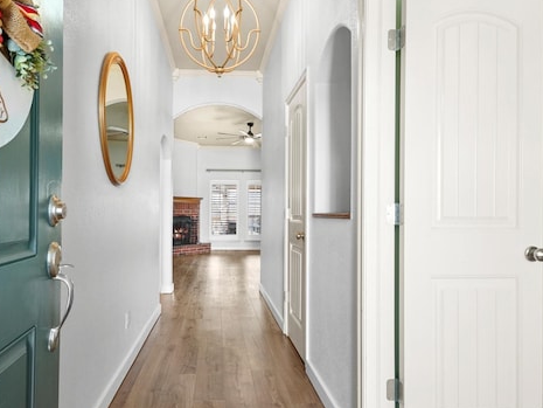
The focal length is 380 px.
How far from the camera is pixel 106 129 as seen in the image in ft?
6.75

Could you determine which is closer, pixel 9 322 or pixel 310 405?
pixel 9 322

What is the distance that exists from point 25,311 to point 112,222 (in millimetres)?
1399

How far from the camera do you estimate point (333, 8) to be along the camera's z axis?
87.5 inches

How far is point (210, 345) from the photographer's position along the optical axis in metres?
3.13

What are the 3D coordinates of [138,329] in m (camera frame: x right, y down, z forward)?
(-1.06, 1.00, 2.95)

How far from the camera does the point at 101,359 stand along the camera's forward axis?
1.97 m

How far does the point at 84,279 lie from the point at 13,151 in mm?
1084

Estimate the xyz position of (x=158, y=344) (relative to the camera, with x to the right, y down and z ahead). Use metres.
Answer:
(-0.95, 1.17, 3.12)

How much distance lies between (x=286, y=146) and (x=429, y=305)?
2.16 meters

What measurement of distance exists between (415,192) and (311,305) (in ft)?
4.11

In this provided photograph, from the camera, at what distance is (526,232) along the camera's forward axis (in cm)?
182

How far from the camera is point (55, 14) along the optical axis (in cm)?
98

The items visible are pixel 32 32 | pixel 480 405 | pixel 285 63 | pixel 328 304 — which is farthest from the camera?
pixel 285 63

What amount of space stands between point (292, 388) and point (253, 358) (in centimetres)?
53

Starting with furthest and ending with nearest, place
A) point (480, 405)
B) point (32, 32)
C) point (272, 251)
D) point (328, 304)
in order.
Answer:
1. point (272, 251)
2. point (328, 304)
3. point (480, 405)
4. point (32, 32)

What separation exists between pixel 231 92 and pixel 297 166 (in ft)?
8.10

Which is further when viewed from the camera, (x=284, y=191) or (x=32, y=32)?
(x=284, y=191)

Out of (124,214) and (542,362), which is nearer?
(542,362)

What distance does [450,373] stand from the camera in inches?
69.3

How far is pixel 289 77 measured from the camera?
3.50m

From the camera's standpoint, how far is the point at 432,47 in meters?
1.75

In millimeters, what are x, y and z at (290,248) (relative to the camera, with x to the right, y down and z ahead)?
(159, 402, 3492)
